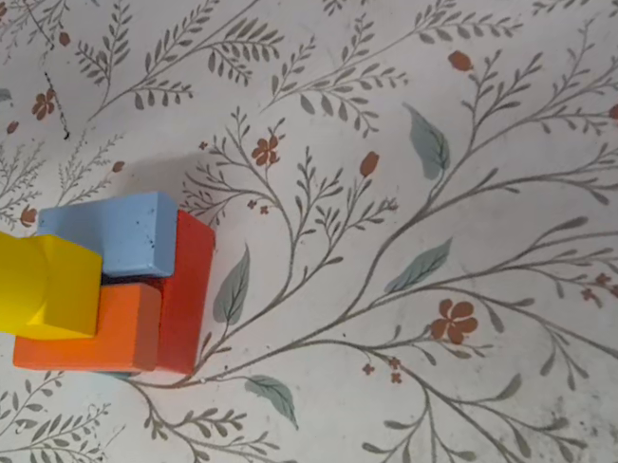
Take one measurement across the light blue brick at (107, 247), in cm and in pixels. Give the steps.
Physical size ≈ 2.9 cm
Endpoints: (106, 198), (108, 276)
Apparent size = √((108 − 106)² + (276 − 198)²) = 78 px
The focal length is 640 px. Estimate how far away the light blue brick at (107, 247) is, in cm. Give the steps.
Depth = focal length × physical size / apparent size = 640 × 2.9 / 78 = 23.8 cm
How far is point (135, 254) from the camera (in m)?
0.24
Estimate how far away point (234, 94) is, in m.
0.29
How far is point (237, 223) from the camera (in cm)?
27.8
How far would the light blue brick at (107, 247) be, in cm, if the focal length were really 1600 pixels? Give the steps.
Depth = focal length × physical size / apparent size = 1600 × 2.9 / 78 = 59.5 cm
